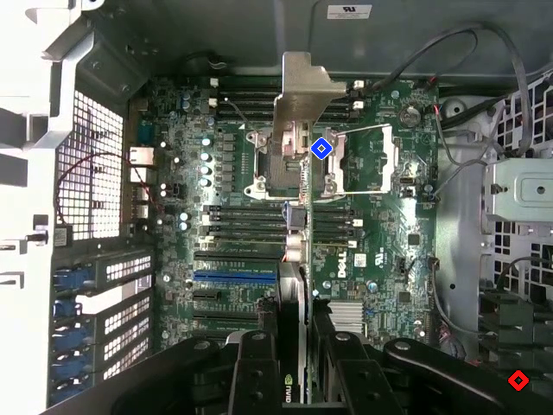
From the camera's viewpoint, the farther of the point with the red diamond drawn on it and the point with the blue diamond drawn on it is the point with the blue diamond drawn on it.
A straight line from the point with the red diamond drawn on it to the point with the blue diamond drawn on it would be 25.6 centimeters long.
